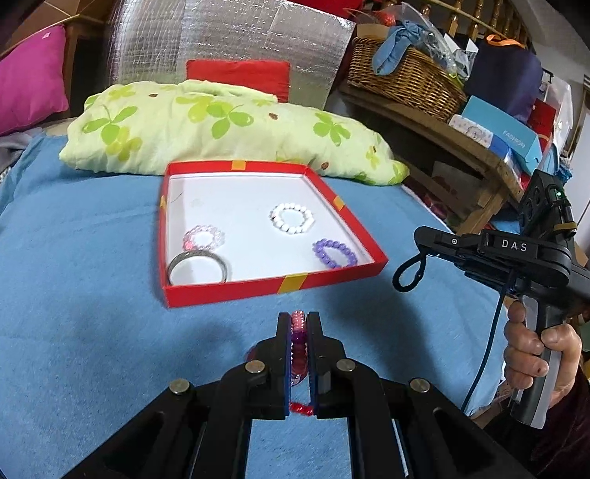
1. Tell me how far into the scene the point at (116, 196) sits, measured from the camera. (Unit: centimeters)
30.0 cm
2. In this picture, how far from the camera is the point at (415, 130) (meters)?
0.663 m
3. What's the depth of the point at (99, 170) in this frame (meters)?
0.321 m
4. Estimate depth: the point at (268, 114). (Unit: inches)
16.4 in
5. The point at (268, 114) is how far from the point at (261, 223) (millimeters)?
236 mm
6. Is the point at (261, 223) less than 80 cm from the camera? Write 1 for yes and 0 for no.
1
